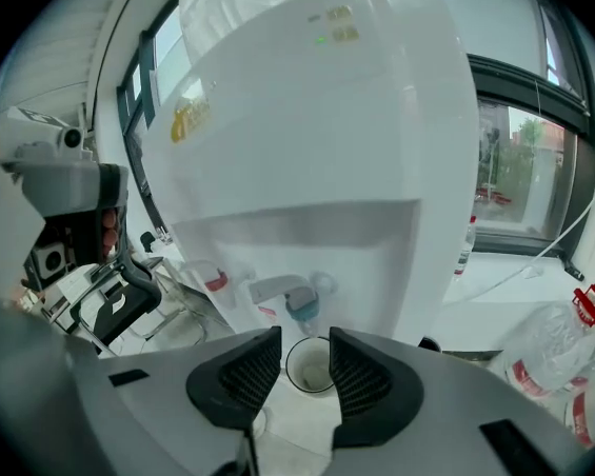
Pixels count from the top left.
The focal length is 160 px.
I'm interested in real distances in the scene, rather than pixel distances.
A straight line from the point at <266, 335> to the point at <189, 300> would be 2.32 m long.
A straight line from the point at <214, 323> to the point at <397, 357> would be 2.00 m long.
A straight line from the point at <161, 253> to the point at <219, 360> would be 2.02 m long.
In this image, the point at <161, 253> is behind the point at <397, 357> by roughly 1.39 m.
Along the camera's viewing axis, the point at <266, 335> is 0.09 m out.
The depth at the point at <214, 323> is 1.54 m.
